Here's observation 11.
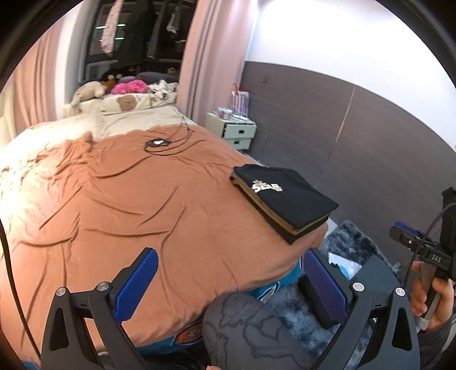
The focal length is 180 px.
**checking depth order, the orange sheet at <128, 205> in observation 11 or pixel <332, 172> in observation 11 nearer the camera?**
the orange sheet at <128, 205> in observation 11

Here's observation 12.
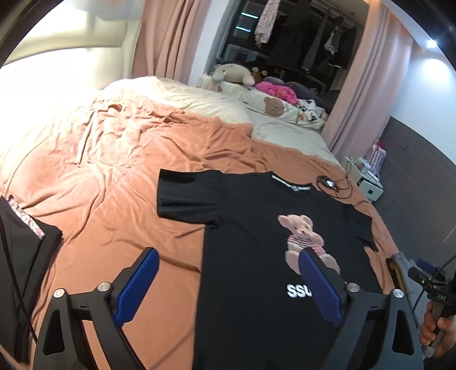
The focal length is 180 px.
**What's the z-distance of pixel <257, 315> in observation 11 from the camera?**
approx. 0.28m

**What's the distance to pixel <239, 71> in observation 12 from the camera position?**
approx. 1.35m

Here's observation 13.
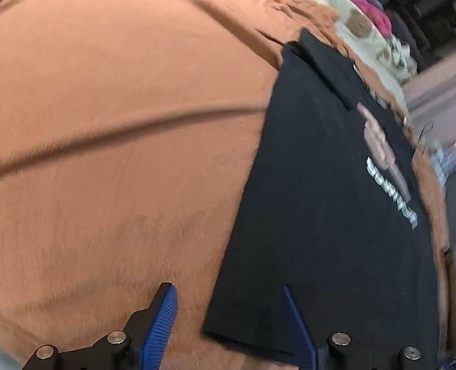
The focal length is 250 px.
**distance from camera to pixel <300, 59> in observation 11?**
approx. 1.17m

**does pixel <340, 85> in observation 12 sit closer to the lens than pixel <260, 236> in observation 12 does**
no

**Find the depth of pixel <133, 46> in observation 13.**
approx. 0.17m

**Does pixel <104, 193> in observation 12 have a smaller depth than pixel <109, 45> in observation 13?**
no

